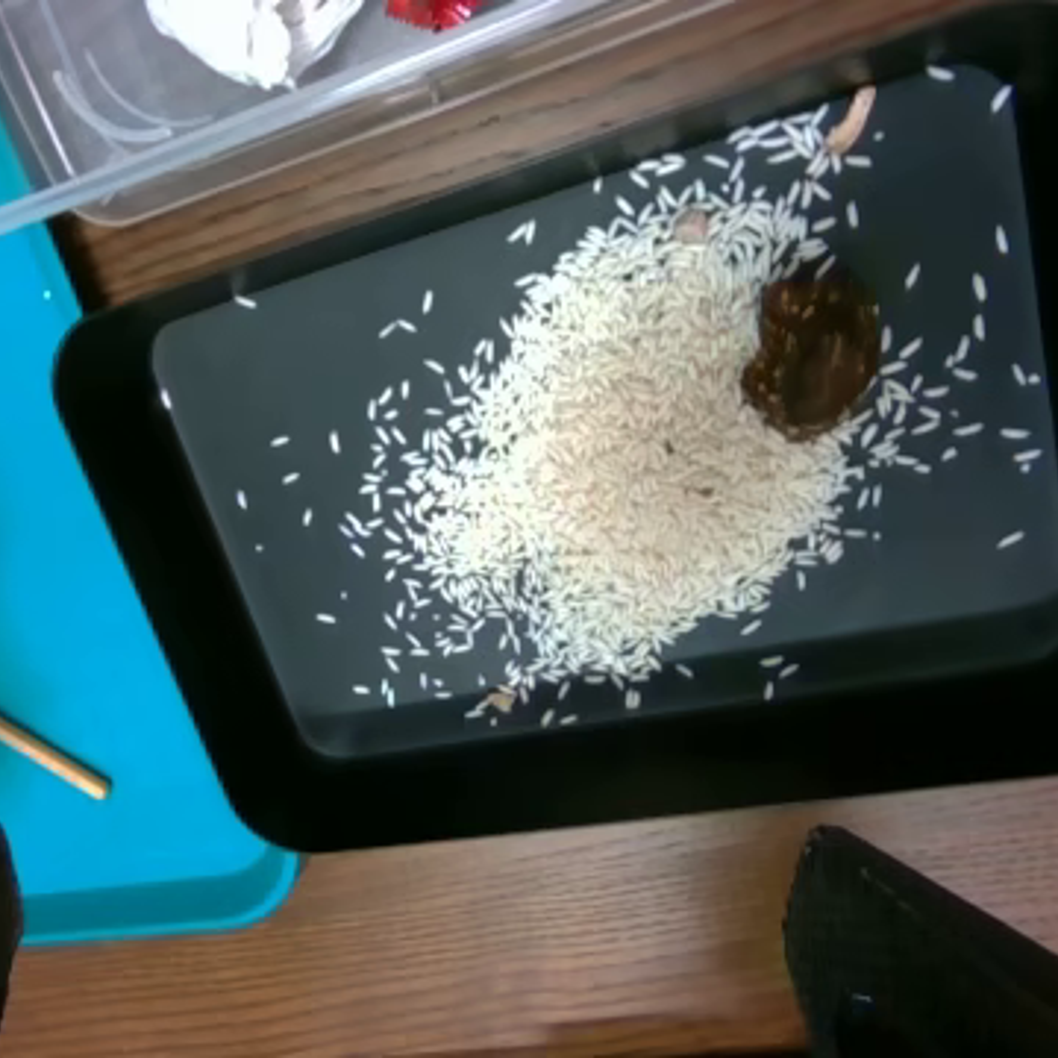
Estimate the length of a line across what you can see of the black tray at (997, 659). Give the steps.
Actual size ≈ 19.7 cm
Edges: (569, 155), (786, 798)
Size in the image = √((786 - 569)² + (798 - 155)²) = 679 px
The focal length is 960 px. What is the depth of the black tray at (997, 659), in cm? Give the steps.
Depth = focal length · actual size / size in the image = 960 · 19.7 / 679 = 27.9 cm
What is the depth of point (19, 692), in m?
0.379
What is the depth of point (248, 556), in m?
0.328
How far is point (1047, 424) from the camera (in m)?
0.251
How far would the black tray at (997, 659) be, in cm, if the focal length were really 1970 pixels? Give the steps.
Depth = focal length · actual size / size in the image = 1970 · 19.7 / 679 = 57.2 cm
